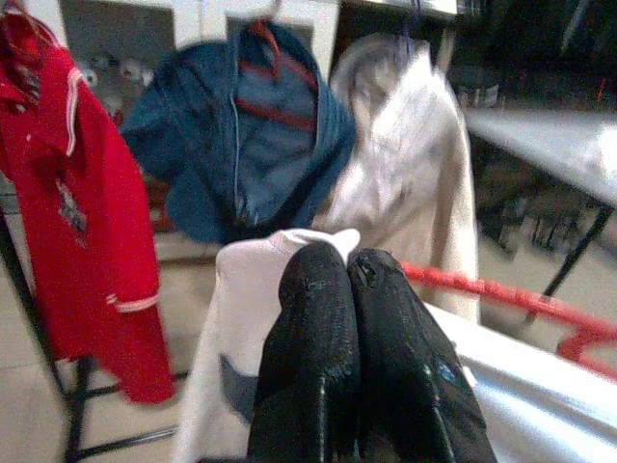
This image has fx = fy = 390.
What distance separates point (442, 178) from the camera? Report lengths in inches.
22.9

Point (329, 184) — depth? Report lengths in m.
0.621

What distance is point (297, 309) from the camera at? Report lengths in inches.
2.7

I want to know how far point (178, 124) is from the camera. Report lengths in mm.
644

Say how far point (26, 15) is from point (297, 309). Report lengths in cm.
55.4

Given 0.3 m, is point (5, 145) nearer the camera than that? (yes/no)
no

